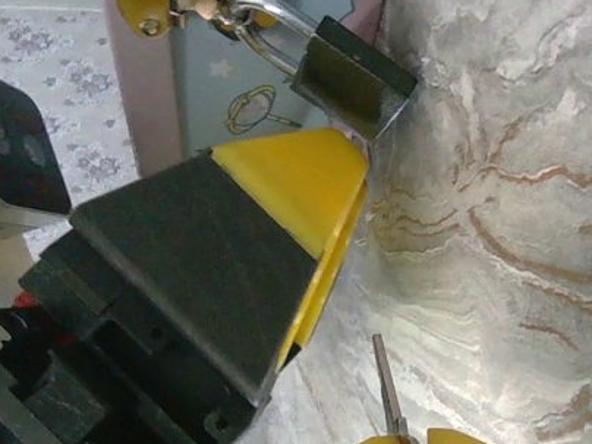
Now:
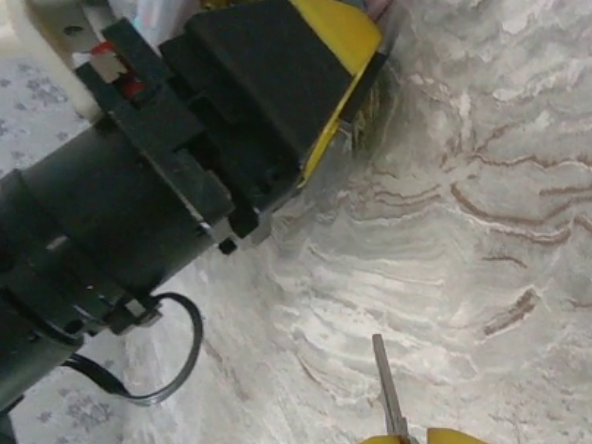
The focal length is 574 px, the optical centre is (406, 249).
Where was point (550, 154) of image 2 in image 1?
[586, 163]
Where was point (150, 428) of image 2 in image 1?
[280, 443]
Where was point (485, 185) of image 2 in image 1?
[507, 212]
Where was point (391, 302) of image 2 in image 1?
[432, 364]
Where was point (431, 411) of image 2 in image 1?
out of view
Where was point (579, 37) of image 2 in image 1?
out of view
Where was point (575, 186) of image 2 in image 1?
out of view
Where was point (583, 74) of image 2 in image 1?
out of view
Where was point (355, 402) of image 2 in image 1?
out of view
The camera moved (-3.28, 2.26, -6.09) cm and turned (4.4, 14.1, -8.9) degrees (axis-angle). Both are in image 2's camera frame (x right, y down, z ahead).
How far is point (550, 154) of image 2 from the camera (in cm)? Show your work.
Match in image 1: (586, 163)
Lens distortion: small
Corrected for the turn = (586, 163) rotated by (-4.4, -14.1, 8.9) degrees = (446, 227)
Disparity in x = 446 - 550 = -104 px
Pixels from centre = 446 - 406 = 40 px
Depth = (focal length * move right - pixels from centre * move ahead) / disparity = (574 * (-3.28) - 40 * (-6.09)) / (-104) = (-1882.72 - (-243.6)) / (-104) = -1639.12 / (-104) = 15.8 cm
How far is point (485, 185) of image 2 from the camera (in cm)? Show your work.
Match in image 1: (507, 212)
Lens distortion: small
Corrected for the turn = (507, 212) rotated by (-4.4, -14.1, 8.9) degrees = (366, 261)
Disparity in x = 366 - 485 = -119 px
Pixels from centre = 366 - 406 = -40 px
Depth = (focal length * move right - pixels from centre * move ahead) / disparity = (574 * (-3.28) - (-40) * (-6.09)) / (-119) = (-1882.72 - 243.6) / (-119) = -2126.32 / (-119) = 17.9 cm
